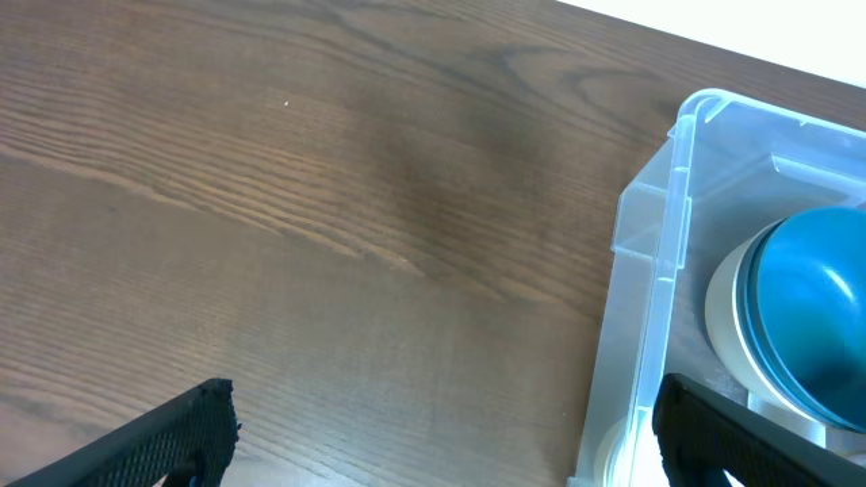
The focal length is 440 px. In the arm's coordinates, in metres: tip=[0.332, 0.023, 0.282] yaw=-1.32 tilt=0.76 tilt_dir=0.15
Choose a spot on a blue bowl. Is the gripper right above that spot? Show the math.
Blue bowl: pixel (804, 263)
Going straight down, the gripper lands at: (401, 384)
Offset right in the picture ~ 0.344 m
Offset up in the picture ~ 0.103 m
Picture right, in the arm's axes = (cos(yaw), sin(yaw)) = (cos(-1.32), sin(-1.32)) = (0.248, -0.969)
Picture up, in the arm's axes = (-sin(yaw), cos(yaw)) = (0.969, 0.248)
Move = offset right * picture right + offset up * picture up = 0.344 * (0.248, -0.969) + 0.103 * (0.969, 0.248) = (0.185, -0.308) m
Goal = tip + move = (0.332, 0.023) + (0.185, -0.308) = (0.517, -0.285) m
Length of the move = sqrt(0.185**2 + (-0.308)**2) = 0.359 m
Lined up (within 0.02 m)? 0.359 >= 0.02, so no
